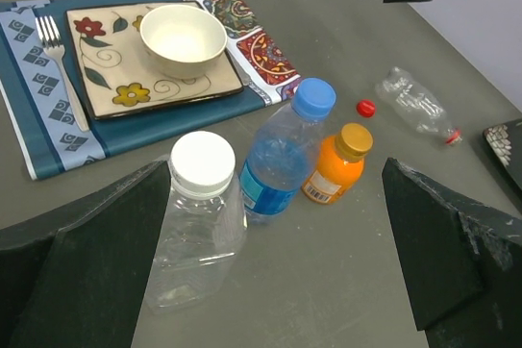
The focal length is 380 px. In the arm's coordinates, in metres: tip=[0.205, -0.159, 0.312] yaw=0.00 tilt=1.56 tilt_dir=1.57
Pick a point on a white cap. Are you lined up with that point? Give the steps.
White cap: at (202, 163)
Where the gripper would land, going straight down: (199, 323)
Error right in the image ≈ -0.026 m
Error up in the image ≈ 0.042 m
Image right, in the arm's axes = (cos(yaw), sin(yaw)) = (cos(0.00), sin(0.00)) = (1.000, 0.000)
Image up, in the arm's axes = (-sin(yaw), cos(yaw)) = (0.000, 1.000)
Move = error right * image right + error up * image up = -0.026 * (1.000, 0.000) + 0.042 * (0.000, 1.000) = (-0.026, 0.042) m
New position = tip + move = (0.205, -0.159) + (-0.026, 0.042) = (0.179, -0.117) m
Length of the move = sqrt((-0.026)^2 + 0.042^2) = 0.049 m
Lined up (within 0.02 m)? 0.049 >= 0.02, so no
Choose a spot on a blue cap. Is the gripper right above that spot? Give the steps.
Blue cap: at (312, 103)
Where the gripper would land, going straight down: (199, 323)
Error right in the image ≈ 0.051 m
Error up in the image ≈ 0.116 m
Image right, in the arm's axes = (cos(yaw), sin(yaw)) = (cos(0.00), sin(0.00)) = (1.000, 0.000)
Image up, in the arm's axes = (-sin(yaw), cos(yaw)) = (0.000, 1.000)
Move = error right * image right + error up * image up = 0.051 * (1.000, 0.000) + 0.116 * (0.000, 1.000) = (0.051, 0.116) m
New position = tip + move = (0.205, -0.159) + (0.051, 0.116) = (0.256, -0.043) m
Length of the move = sqrt(0.051^2 + 0.116^2) = 0.127 m
Lined up (within 0.02 m)? 0.127 >= 0.02, so no
